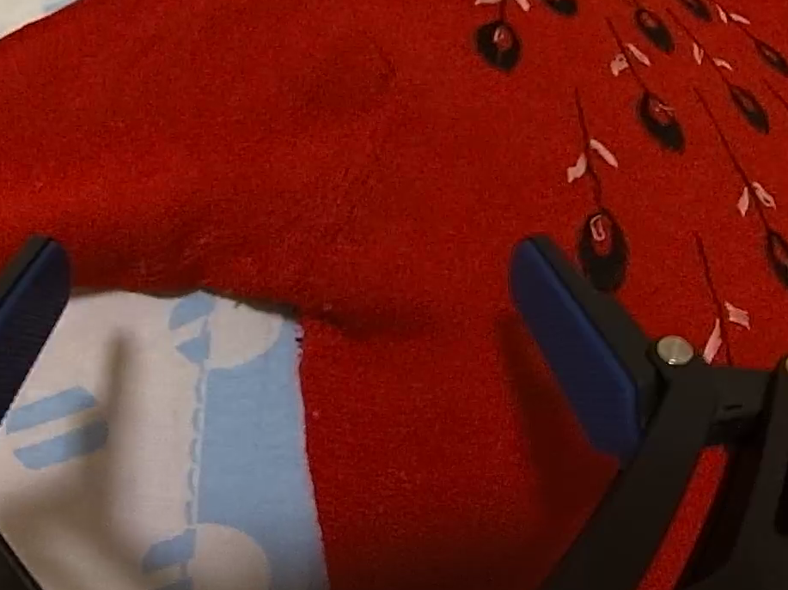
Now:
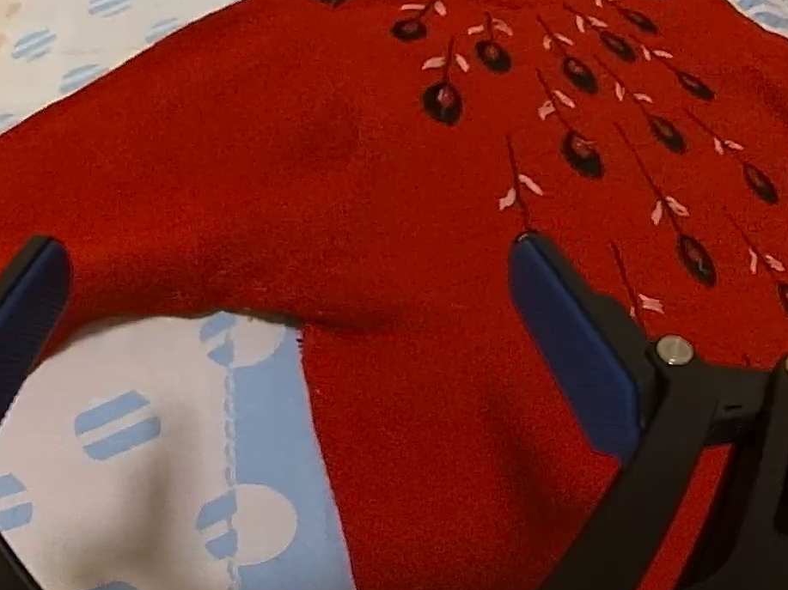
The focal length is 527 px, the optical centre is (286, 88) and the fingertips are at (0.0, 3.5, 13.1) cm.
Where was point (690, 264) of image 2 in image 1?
[778, 267]
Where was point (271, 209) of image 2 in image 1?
[276, 162]
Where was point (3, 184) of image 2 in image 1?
out of view
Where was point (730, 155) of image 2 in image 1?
out of view
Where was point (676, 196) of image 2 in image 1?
[762, 183]
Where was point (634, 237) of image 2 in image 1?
[719, 229]
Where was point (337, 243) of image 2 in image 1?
[359, 208]
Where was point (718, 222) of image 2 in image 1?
out of view
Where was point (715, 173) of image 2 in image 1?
out of view
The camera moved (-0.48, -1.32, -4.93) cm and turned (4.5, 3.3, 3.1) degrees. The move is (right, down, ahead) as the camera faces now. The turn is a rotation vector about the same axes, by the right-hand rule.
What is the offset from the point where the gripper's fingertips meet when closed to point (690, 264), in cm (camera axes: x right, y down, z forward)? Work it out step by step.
Match in image 1: (778, 267)
Lens distortion: too large to triangulate
Estimated depth ≈ 17.4 cm
Right of the camera ≈ 18.0 cm
Down from the camera ≈ 7.8 cm
Offset = (right, down, depth) - fingertips = (18.0, 7.8, 17.4) - (0.0, 3.5, 13.1) = (18.0, 4.3, 4.3) cm
Between the fingers? no
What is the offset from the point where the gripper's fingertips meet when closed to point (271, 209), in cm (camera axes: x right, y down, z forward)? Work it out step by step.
Match in image 1: (276, 162)
Lens distortion: small
Without the rotation = (276, 162) rotated by (-4.5, -3.3, -3.1) degrees = (250, 206)
Disparity in x = 250 - 271 = -21 px
Pixels from centre = 250 - 286 = -36 px
Depth = (focal length * move right - pixels from centre * move ahead) / disparity = (527 * (-0.48) - (-36) * (-4.93)) / (-21) = (-252.96 - 177.48) / (-21) = -430.44 / (-21) = 20.5 cm
Right of the camera = (x - centre x) * depth / focal length = (271 - 286) * 20.5 / 527 = -0.6 cm
Down from the camera = (y - centre y) * depth / focal length = (209 - 88) * 20.5 / 527 = 4.7 cm
Offset = (right, down, depth) - fingertips = (-0.6, 4.7, 20.5) - (0.0, 3.5, 13.1) = (-0.6, 1.2, 7.4) cm
Between the fingers? no
